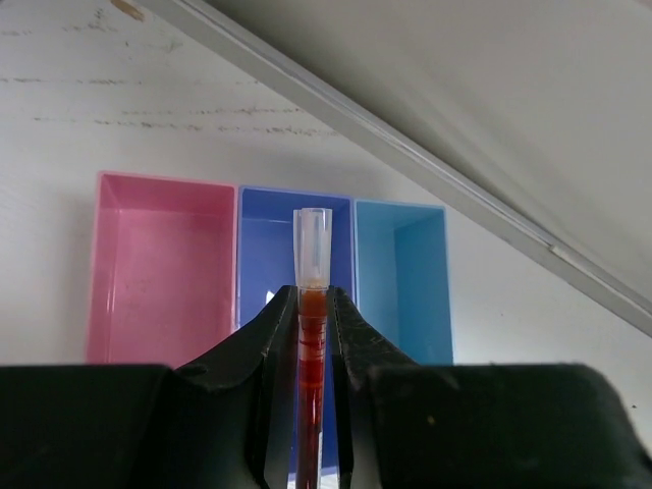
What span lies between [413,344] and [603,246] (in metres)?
0.258

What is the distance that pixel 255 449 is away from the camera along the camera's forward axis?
65mm

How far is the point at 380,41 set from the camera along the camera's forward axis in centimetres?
31.8

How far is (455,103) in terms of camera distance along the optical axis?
1.107 ft

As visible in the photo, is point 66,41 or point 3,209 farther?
point 66,41

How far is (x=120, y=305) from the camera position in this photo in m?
0.261

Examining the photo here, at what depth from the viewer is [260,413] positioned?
0.223 ft

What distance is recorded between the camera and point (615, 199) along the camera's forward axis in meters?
0.345

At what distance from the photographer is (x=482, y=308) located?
37.6 cm

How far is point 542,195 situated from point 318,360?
1.112 ft

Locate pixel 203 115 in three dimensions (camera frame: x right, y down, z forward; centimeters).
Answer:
(-9.7, -10.4, 30.6)

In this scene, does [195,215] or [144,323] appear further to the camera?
[195,215]

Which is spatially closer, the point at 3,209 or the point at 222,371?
the point at 222,371

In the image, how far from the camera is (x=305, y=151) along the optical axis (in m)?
0.333

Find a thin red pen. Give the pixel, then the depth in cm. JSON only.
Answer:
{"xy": [313, 255], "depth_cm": 15.0}

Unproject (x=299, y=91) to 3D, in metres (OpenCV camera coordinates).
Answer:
(-0.026, -0.138, 0.345)

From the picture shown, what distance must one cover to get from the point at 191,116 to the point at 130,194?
0.093 m

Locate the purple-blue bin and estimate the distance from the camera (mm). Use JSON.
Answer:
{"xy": [275, 235], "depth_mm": 306}

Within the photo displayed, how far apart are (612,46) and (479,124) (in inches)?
4.59
